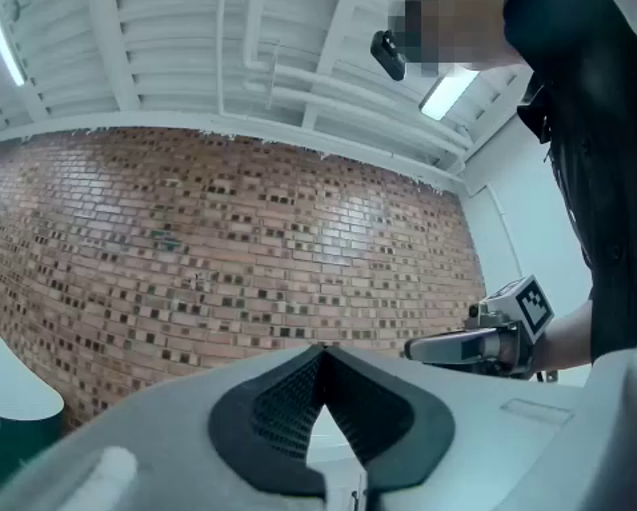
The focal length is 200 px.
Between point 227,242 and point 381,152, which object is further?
point 381,152

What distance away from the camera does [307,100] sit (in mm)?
1242

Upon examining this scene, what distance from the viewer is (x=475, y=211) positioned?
1.631 m

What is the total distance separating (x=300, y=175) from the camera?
1355mm

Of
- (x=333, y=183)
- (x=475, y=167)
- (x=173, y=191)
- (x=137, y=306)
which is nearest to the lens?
(x=137, y=306)

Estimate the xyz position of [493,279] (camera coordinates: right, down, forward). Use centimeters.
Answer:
(149.5, 21.5, 139.1)

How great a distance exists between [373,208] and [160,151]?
1.633 meters

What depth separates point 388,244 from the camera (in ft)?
4.372

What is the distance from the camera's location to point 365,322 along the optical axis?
1.097 metres

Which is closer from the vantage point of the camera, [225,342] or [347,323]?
[225,342]

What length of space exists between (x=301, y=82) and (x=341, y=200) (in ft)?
3.241

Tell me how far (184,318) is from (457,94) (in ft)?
6.691

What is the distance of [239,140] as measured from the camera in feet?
4.393

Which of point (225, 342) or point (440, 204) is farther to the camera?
point (440, 204)

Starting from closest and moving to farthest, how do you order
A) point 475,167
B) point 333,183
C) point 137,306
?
point 137,306
point 333,183
point 475,167

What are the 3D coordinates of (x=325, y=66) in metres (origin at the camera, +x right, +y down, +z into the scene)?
(0.049, -1.320, 1.079)

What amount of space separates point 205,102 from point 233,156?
2.766ft

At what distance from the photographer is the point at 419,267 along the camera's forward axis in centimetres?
133.6

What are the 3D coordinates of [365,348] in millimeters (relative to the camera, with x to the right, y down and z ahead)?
(260, 518, 1042)

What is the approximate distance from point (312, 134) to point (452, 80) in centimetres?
102.8

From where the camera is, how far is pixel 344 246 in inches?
48.79

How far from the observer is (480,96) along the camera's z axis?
3.963 ft

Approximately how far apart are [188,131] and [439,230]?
7.195 ft
